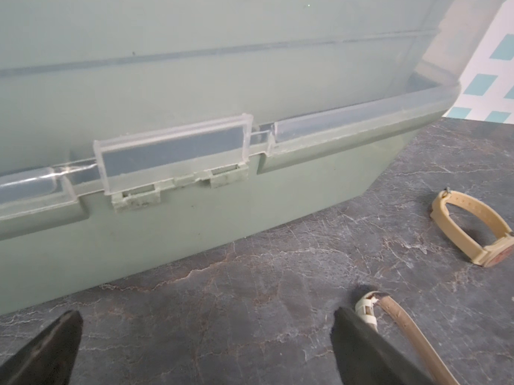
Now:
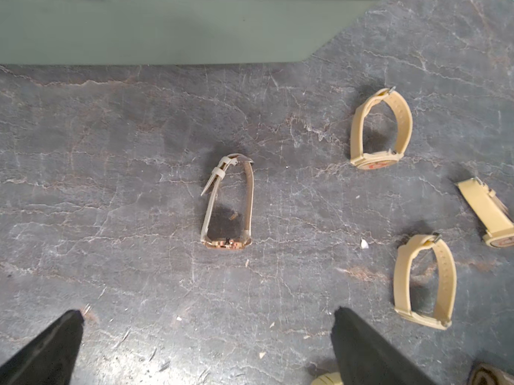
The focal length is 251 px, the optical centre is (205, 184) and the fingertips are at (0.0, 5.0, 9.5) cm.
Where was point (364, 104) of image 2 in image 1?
[438, 207]
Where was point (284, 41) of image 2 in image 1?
[356, 178]
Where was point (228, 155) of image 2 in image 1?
[364, 296]
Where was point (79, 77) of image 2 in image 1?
[183, 270]
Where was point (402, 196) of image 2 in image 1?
out of view
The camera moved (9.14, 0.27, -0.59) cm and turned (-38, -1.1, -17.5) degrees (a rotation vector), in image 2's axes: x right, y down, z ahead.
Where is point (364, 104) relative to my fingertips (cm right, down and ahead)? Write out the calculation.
Same point in image 1: (438, 207)
Lens distortion: small
With the camera's turn undone = (438, 207) rotated by (38, 1.1, 17.5) degrees = (472, 110)
Disparity in x = 472 - 364 = 108 px
Pixels from centre = 472 - 205 = 267 px
Depth = (focal length * move right - pixels from centre * move ahead) / disparity = (251 * 9.14 - 267 * (-0.59)) / 108 = (2294.14 - (-157.53)) / 108 = 2451.67 / 108 = 22.7 cm
Right of the camera: about 14.4 cm
Down from the camera: about -6.8 cm
From the fingertips = (right, down, depth) - fingertips = (14.4, -6.8, 22.7) - (0.0, 5.0, 9.5) = (14.4, -11.8, 13.2) cm
If I closed now, would that point be between the fingertips? no
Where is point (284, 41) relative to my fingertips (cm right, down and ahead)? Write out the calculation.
Same point in image 1: (356, 178)
Lens distortion: small
With the camera's turn undone = (356, 178) rotated by (38, 1.1, 17.5) degrees = (417, 47)
Disparity in x = 417 - 284 = 133 px
Pixels from centre = 417 - 205 = 212 px
Depth = (focal length * move right - pixels from centre * move ahead) / disparity = (251 * 9.14 - 212 * (-0.59)) / 133 = (2294.14 - (-125.08)) / 133 = 2419.22 / 133 = 18.2 cm
Right of the camera: about 5.7 cm
Down from the camera: about -9.7 cm
From the fingertips = (right, down, depth) - fingertips = (5.7, -9.7, 18.2) - (0.0, 5.0, 9.5) = (5.7, -14.7, 8.7) cm
If I closed now, would that point be between the fingertips? no
